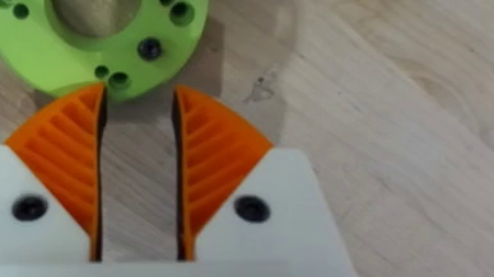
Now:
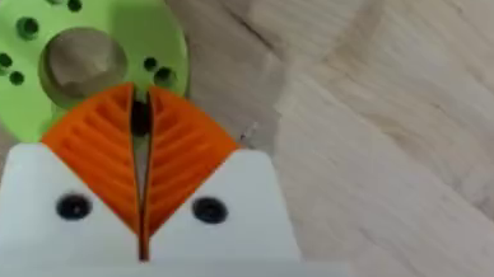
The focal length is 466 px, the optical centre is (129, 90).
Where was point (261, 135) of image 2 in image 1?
[281, 78]
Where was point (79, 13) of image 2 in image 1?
out of view
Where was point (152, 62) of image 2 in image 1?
out of view
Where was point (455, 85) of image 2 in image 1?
[493, 27]
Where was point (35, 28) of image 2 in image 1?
out of view
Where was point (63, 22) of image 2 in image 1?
out of view
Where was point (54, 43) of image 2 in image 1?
out of view
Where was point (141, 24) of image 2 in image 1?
out of view
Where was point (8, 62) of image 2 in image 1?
out of view
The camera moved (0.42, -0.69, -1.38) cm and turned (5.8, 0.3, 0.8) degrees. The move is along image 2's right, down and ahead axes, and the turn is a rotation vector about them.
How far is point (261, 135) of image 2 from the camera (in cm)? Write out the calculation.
In image 1: (281, 78)
Lens distortion: small
Corrected for the turn = (281, 78) rotated by (-5.8, -0.3, -0.8) degrees = (279, 123)
Shift in x = 279 - 261 = 18 px
Pixels from centre = 279 - 129 = 150 px
Depth = (focal length * move right - pixels from centre * move ahead) / shift = (466 * 0.42 - 150 * (-1.38)) / 18 = (195.72 - (-207)) / 18 = 402.72 / 18 = 22.4 cm
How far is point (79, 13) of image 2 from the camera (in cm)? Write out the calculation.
In image 1: out of view, so can't triangulate
Depth: about 18.9 cm
